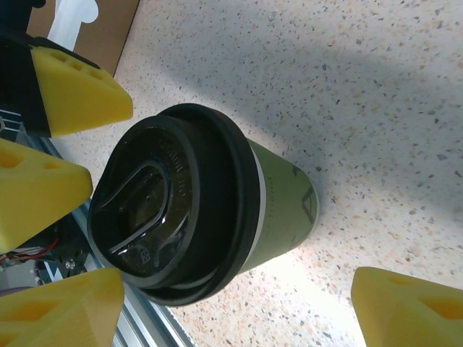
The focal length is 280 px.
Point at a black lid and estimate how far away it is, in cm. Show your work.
Pixel: (174, 212)
Opposite edges: (141, 289), (220, 113)
Apparent span = √((220 - 141)² + (289 - 113)²) = 193 px
Actual span ≈ 7.3 cm
Distance = focal length × actual span / apparent span = 280 × 7.3 / 193 = 10.6 cm
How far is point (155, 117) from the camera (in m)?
0.117
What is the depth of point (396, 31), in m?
0.178
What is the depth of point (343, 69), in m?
0.196
